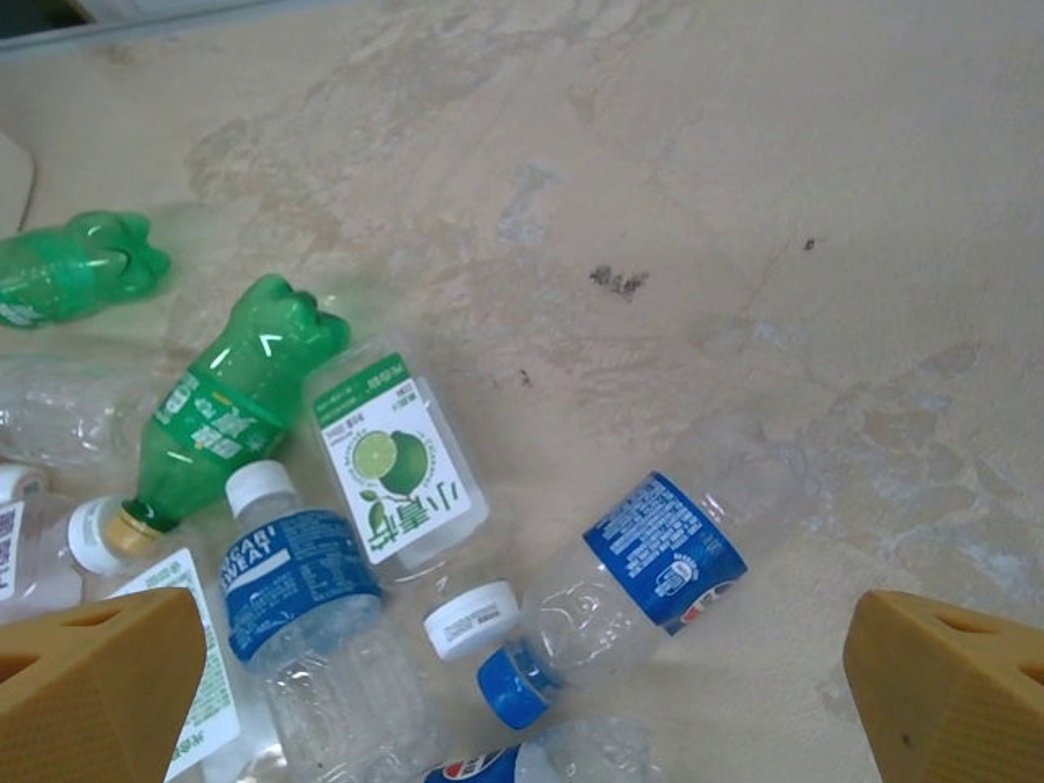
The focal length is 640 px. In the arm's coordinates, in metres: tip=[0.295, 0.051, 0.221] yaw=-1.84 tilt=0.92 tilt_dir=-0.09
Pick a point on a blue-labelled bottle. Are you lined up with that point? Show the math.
Blue-labelled bottle: pixel (653, 571)
Spot straight below the gripper: (628, 657)
Error right in the image ≈ 0.013 m
Error up in the image ≈ 0.029 m
Image right, in the arm's axes = (cos(yaw), sin(yaw)) = (cos(-1.84), sin(-1.84)) = (-0.266, -0.964)
Image up, in the arm's axes = (-sin(yaw), cos(yaw)) = (0.964, -0.266)
Move = error right × image right + error up × image up = 0.013 × (-0.266, -0.964) + 0.029 × (0.964, -0.266) = (0.024, -0.020) m
Goal = tip + move = (0.295, 0.051) + (0.024, -0.020) = (0.319, 0.031) m
Length of the move = √(0.024² + (-0.020)²) = 0.031 m
Lined up (within 0.02 m)? 0.031 ≥ 0.02, so no
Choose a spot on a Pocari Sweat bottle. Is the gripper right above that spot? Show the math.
Pocari Sweat bottle: pixel (300, 596)
Spot straight below the gripper: (628, 657)
Error right in the image ≈ -0.130 m
Error up in the image ≈ 0.023 m
Image right, in the arm's axes = (cos(yaw), sin(yaw)) = (cos(-1.84), sin(-1.84)) = (-0.266, -0.964)
Image up, in the arm's axes = (-sin(yaw), cos(yaw)) = (0.964, -0.266)
Move = error right × image right + error up × image up = -0.130 × (-0.266, -0.964) + 0.023 × (0.964, -0.266) = (0.057, 0.119) m
Goal = tip + move = (0.295, 0.051) + (0.057, 0.119) = (0.352, 0.170) m
Length of the move = √(0.057² + 0.119²) = 0.132 m
Lined up (within 0.02 m)? 0.132 ≥ 0.02, so no
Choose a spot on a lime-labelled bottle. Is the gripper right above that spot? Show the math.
Lime-labelled bottle: pixel (392, 465)
Spot straight below the gripper: (628, 657)
Error right in the image ≈ -0.103 m
Error up in the image ≈ 0.084 m
Image right, in the arm's axes = (cos(yaw), sin(yaw)) = (cos(-1.84), sin(-1.84)) = (-0.266, -0.964)
Image up, in the arm's axes = (-sin(yaw), cos(yaw)) = (0.964, -0.266)
Move = error right × image right + error up × image up = -0.103 × (-0.266, -0.964) + 0.084 × (0.964, -0.266) = (0.108, 0.077) m
Goal = tip + move = (0.295, 0.051) + (0.108, 0.077) = (0.403, 0.128) m
Length of the move = √(0.108² + 0.077²) = 0.133 m
Lined up (within 0.02 m)? 0.133 ≥ 0.02, so no
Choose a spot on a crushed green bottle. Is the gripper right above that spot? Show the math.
Crushed green bottle: pixel (229, 408)
Spot straight below the gripper: (628, 657)
Error right in the image ≈ -0.188 m
Error up in the image ≈ 0.115 m
Image right, in the arm's axes = (cos(yaw), sin(yaw)) = (cos(-1.84), sin(-1.84)) = (-0.266, -0.964)
Image up, in the arm's axes = (-sin(yaw), cos(yaw)) = (0.964, -0.266)
Move = error right × image right + error up × image up = -0.188 × (-0.266, -0.964) + 0.115 × (0.964, -0.266) = (0.161, 0.151) m
Goal = tip + move = (0.295, 0.051) + (0.161, 0.151) = (0.456, 0.202) m
Length of the move = √(0.161² + 0.151²) = 0.221 m
Lined up (within 0.02 m)? 0.221 ≥ 0.02, so no
